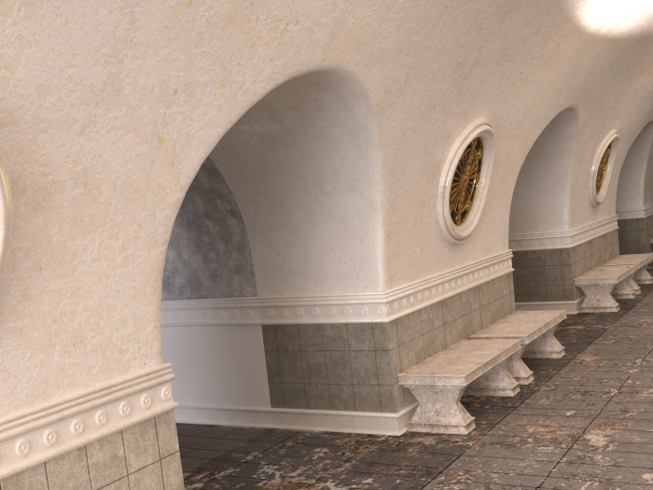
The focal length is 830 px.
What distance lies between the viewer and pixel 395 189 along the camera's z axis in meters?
6.87

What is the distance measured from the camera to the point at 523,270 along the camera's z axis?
40.7 ft

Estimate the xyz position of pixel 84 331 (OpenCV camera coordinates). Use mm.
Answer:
(-1189, 427, 4050)

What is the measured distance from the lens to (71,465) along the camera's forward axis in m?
3.94

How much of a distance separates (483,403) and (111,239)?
4581mm

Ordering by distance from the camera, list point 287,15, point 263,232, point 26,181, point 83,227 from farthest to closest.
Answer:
point 263,232 → point 287,15 → point 83,227 → point 26,181

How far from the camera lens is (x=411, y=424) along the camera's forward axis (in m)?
6.99

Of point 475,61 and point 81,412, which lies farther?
point 475,61

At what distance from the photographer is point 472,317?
28.0 ft

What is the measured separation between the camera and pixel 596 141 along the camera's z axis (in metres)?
12.5

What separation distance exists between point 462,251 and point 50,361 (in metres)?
5.28

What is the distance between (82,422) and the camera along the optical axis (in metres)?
4.01

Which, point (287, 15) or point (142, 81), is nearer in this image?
point (142, 81)

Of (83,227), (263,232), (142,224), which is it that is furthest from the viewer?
(263,232)

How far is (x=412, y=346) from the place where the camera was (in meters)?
7.28

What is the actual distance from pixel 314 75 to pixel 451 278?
3.21 m

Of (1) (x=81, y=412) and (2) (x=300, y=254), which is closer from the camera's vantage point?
(1) (x=81, y=412)

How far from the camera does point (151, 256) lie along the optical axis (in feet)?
14.5

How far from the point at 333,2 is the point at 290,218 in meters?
2.64

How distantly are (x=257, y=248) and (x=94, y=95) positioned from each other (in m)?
3.79

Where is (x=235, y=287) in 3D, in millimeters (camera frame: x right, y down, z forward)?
(-843, 399, 7658)

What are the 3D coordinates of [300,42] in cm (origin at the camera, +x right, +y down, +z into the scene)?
(-15, -117, 486)

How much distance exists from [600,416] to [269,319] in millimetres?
2981
